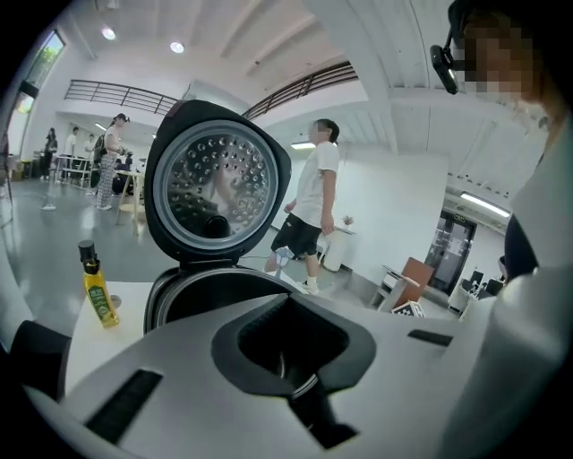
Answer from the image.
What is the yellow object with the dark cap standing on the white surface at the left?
A bottle
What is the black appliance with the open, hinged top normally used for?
It is normally used for cooking food such as rice.
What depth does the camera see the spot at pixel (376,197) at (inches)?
Approximately 86.6 inches
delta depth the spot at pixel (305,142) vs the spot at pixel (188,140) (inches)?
Approximately 98.4 inches
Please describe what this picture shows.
A wide-angle view from a gripper shows an open black cooker and a yellow bottle on a white table, with several people in a bright, white-walled room behind them.
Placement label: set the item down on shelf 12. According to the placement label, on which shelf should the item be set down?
Shelf 12
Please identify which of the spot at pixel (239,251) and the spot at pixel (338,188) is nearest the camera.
The spot at pixel (239,251)
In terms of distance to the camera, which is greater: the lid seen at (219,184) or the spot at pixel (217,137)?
The lid seen at (219,184)
